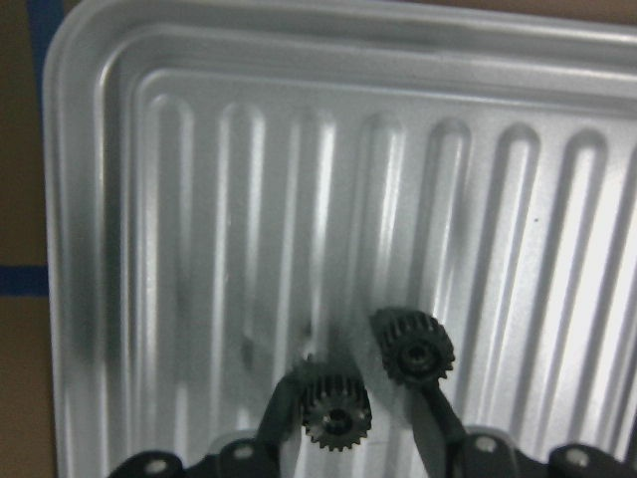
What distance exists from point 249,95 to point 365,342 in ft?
0.269

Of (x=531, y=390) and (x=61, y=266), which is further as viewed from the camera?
(x=531, y=390)

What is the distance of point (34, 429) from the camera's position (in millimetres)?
153

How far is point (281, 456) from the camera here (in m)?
0.118

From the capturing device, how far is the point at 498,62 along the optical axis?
0.128m

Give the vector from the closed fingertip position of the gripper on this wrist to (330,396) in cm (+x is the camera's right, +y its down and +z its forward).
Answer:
(-0.9, -1.1, -2.3)

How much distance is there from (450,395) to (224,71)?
121 millimetres

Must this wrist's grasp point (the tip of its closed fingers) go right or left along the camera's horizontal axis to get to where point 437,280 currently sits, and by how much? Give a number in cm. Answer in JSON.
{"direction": "right", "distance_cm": 2.4}

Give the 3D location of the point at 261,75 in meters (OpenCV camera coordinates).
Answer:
(-0.016, -0.045, 0.128)

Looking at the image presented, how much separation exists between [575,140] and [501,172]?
0.023 meters

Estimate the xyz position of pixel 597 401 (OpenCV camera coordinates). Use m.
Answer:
(0.091, 0.054, 0.152)

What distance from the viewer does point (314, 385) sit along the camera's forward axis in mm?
145

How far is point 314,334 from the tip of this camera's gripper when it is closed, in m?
0.035

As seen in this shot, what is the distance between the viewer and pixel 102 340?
14.2cm

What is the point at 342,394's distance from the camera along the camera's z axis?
13.8 centimetres

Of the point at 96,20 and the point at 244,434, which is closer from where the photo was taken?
the point at 96,20

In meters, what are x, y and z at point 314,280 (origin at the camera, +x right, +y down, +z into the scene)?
(-0.002, 0.013, 0.141)

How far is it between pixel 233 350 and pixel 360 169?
0.225 feet

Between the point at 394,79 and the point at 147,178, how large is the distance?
2.98 inches

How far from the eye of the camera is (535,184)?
136mm

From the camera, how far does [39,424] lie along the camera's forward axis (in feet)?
0.501

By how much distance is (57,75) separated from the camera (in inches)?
4.60

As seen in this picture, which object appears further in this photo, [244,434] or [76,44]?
[244,434]

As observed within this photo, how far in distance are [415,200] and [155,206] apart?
0.250ft
